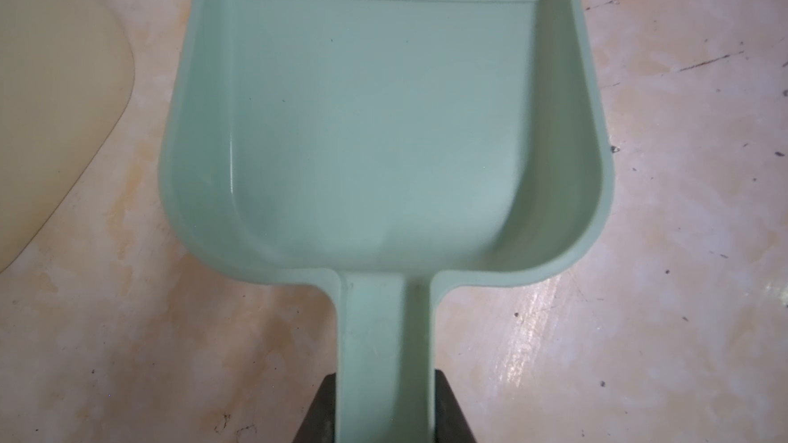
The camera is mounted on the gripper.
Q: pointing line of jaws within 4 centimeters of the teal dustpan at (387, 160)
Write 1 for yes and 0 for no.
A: 0
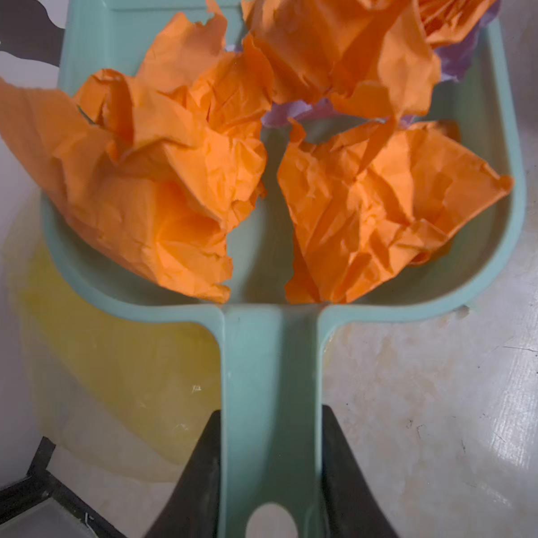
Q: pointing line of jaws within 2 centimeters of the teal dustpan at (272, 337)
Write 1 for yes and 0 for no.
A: 0
